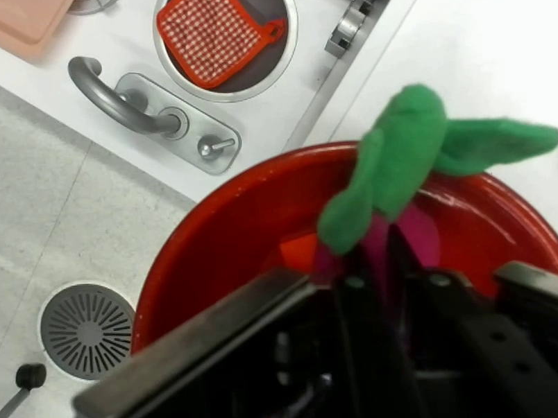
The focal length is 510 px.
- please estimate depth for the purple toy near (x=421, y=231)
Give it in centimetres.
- around 17.8 cm
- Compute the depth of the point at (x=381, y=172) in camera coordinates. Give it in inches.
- around 5.8 in
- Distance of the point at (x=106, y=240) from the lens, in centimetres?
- around 114.8 cm
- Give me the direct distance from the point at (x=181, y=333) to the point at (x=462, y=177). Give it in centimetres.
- around 10.6 cm
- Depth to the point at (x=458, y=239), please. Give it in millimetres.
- around 179 mm
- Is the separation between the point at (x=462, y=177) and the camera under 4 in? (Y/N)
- N
